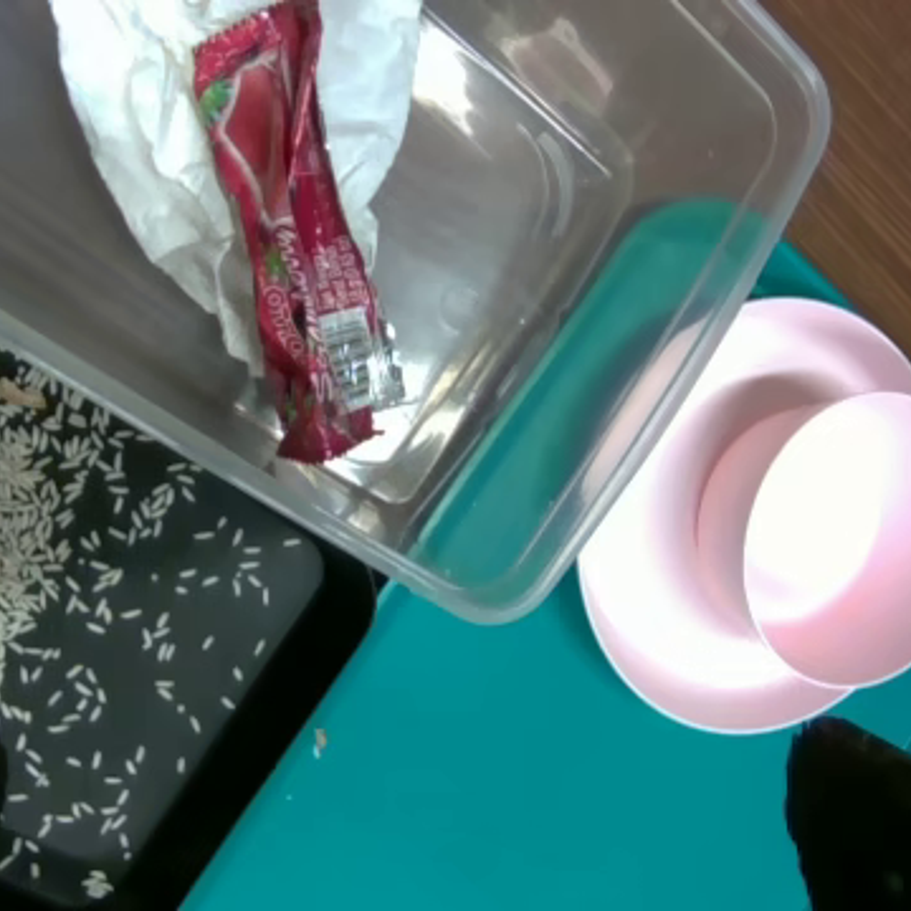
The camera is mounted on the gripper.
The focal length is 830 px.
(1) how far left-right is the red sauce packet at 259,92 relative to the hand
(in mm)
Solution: Left 42 millimeters
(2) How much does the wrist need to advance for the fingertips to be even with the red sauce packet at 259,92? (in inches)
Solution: Around 7.7 inches
